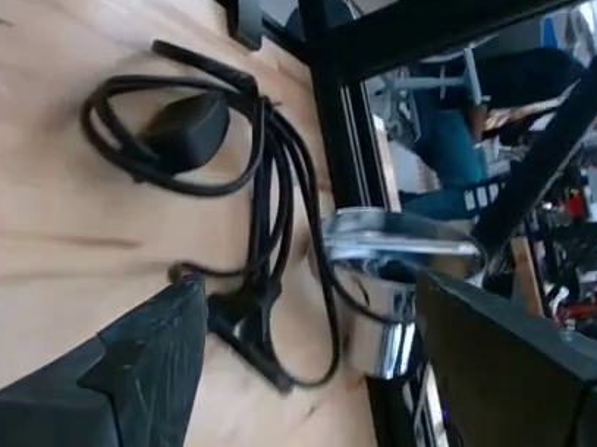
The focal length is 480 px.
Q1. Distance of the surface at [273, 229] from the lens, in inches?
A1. 10.0

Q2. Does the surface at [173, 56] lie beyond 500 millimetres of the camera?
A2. no

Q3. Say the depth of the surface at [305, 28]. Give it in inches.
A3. 14.5

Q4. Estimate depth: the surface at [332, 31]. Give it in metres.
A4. 0.364

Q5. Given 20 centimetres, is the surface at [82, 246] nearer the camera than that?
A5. yes

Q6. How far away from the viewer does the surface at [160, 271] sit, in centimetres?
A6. 17.5

